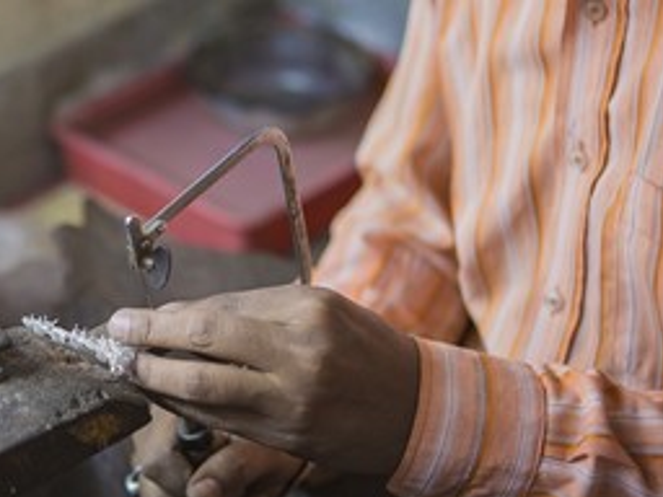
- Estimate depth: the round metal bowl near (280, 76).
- The camera is 222.1 cm from the round metal bowl near (280, 76).
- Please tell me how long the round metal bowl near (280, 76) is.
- Roughly 20.8 cm.
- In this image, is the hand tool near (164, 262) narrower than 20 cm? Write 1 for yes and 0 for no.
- 1
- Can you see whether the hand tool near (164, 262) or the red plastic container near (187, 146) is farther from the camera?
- The red plastic container is farther.
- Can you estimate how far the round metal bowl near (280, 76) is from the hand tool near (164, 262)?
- My estimate is 122.3 cm.
